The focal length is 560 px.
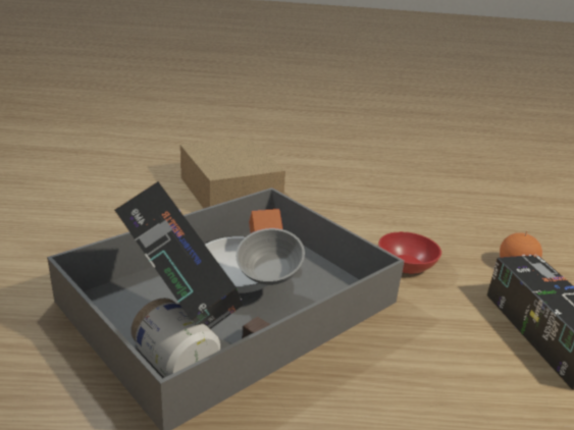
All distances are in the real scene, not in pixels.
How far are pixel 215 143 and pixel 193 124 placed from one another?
0.352 m

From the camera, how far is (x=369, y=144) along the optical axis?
4.811 ft

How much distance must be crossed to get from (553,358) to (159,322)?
0.511 metres

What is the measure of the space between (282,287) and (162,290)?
0.180 metres

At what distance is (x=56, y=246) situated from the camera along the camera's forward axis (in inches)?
36.89

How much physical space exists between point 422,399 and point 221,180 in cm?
53.5

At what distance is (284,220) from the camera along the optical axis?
39.50 inches

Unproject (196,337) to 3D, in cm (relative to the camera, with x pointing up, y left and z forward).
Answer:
(-14.0, 10.4, 64.4)

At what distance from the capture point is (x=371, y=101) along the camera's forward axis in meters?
1.823

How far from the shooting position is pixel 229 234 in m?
0.983

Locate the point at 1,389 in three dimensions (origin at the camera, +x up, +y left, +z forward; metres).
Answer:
(-0.202, 0.331, 0.655)

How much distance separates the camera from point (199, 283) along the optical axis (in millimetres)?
638

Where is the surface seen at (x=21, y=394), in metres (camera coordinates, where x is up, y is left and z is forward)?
(-0.207, 0.305, 0.650)

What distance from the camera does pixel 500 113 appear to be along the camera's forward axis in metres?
1.794

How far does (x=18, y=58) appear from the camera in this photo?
201.8 centimetres

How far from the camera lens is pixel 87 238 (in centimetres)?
96.3
